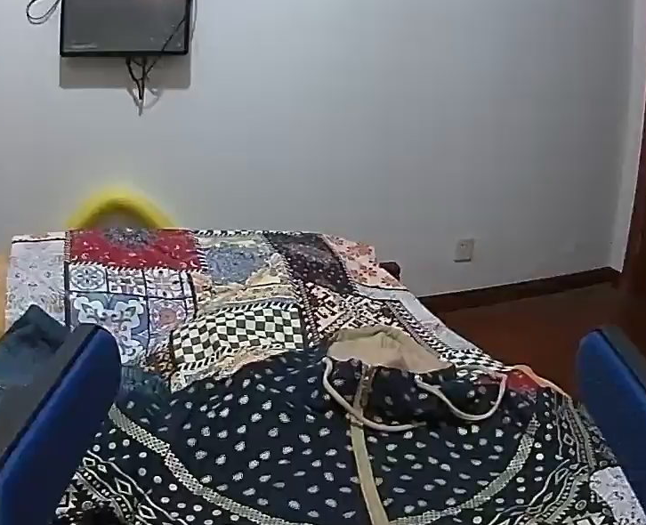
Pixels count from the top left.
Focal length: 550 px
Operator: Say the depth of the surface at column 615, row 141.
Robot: Somewhere near 2.13 metres.
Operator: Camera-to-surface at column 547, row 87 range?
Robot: The camera is 1.93 metres from the surface at column 547, row 87.
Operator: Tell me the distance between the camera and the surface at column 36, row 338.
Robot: It's about 0.66 metres away.
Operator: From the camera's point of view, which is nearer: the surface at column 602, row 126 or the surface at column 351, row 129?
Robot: I'd say the surface at column 351, row 129.
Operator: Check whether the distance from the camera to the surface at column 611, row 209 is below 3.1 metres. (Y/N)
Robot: Y
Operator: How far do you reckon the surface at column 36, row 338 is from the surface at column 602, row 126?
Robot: Roughly 2.23 metres.
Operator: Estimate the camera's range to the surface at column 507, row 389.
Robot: Roughly 0.64 metres from the viewpoint.
